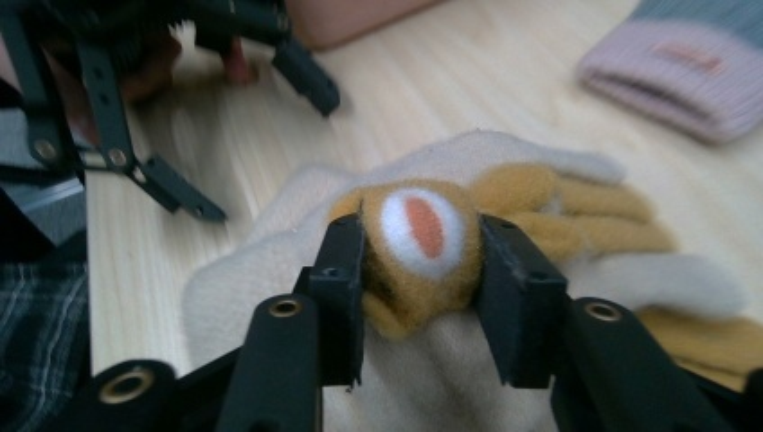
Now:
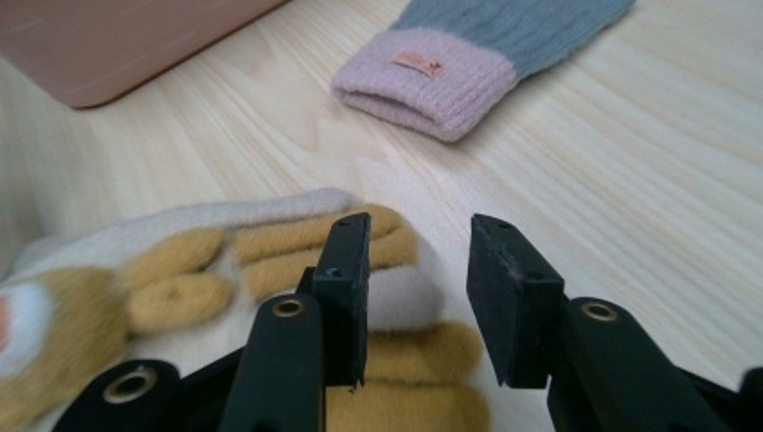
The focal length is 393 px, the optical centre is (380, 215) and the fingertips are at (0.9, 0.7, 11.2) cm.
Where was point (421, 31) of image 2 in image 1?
[686, 24]
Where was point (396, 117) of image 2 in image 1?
[653, 108]
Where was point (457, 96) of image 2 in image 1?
[745, 95]
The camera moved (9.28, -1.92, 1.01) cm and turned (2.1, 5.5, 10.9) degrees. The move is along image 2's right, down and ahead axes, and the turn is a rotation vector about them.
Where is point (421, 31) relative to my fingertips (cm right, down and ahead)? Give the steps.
Same point in image 1: (686, 24)
Lens distortion: small
Corrected for the turn = (686, 24) rotated by (-2.1, -5.5, -10.9) degrees = (589, 6)
Disparity in x = 589 - 421 = 168 px
Pixels from centre = 589 - 380 = 209 px
Depth = (focal length · move right - pixels from centre · move ahead) / disparity = (393 · 9.28 - 209 · 1.01) / 168 = (3647.04 - 211.09) / 168 = 3435.95 / 168 = 20.5 cm
Right of the camera = (x - centre x) · depth / focal length = (421 - 380) · 20.5 / 393 = 2.1 cm
Down from the camera = (y - centre y) · depth / focal length = (31 - 215) · 20.5 / 393 = -9.6 cm
From the fingertips = (right, down, depth) - fingertips = (2.1, -9.6, 20.5) - (0.9, 0.7, 11.2) = (1.2, -10.3, 9.3) cm
Is that point where the fingertips would close? no
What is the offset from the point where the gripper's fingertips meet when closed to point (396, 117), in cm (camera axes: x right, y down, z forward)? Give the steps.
Same point in image 1: (653, 108)
Lens distortion: small
Corrected for the turn = (653, 108) rotated by (-2.1, -5.5, -10.9) degrees = (576, 86)
Disparity in x = 576 - 396 = 180 px
Pixels from centre = 576 - 380 = 196 px
Depth = (focal length · move right - pixels from centre · move ahead) / disparity = (393 · 9.28 - 196 · 1.01) / 180 = (3647.04 - 197.96) / 180 = 3449.08 / 180 = 19.2 cm
Right of the camera = (x - centre x) · depth / focal length = (396 - 380) · 19.2 / 393 = 0.8 cm
Down from the camera = (y - centre y) · depth / focal length = (117 - 215) · 19.2 / 393 = -4.8 cm
From the fingertips = (right, down, depth) - fingertips = (0.8, -4.8, 19.2) - (0.9, 0.7, 11.2) = (-0.1, -5.5, 8.0) cm
Is that point where the fingertips would close? no
